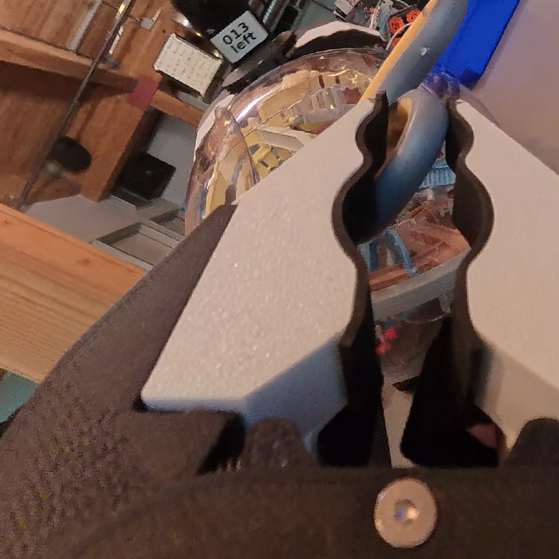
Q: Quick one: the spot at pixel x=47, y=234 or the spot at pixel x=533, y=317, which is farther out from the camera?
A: the spot at pixel x=47, y=234
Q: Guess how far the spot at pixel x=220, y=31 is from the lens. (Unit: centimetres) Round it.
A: 41 cm
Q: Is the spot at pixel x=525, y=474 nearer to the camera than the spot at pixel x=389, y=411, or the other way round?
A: the spot at pixel x=525, y=474
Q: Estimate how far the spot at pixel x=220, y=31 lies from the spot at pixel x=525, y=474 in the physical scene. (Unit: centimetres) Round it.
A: 43 cm
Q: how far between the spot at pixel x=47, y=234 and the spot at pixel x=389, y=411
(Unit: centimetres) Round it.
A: 84 cm
